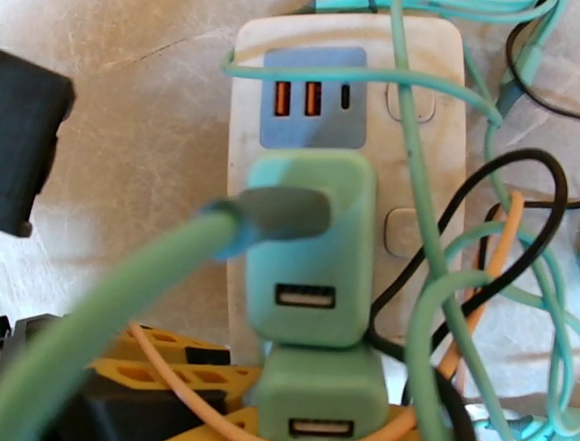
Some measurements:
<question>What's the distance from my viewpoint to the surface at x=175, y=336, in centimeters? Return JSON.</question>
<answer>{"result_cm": 14.2}</answer>
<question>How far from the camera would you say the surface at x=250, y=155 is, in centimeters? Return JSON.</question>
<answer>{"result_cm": 11.9}</answer>
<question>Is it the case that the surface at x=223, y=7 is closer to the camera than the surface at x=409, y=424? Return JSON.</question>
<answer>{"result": false}</answer>
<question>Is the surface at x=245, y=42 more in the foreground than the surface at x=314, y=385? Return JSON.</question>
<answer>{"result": false}</answer>
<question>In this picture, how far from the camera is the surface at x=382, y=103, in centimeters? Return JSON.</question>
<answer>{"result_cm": 11.1}</answer>
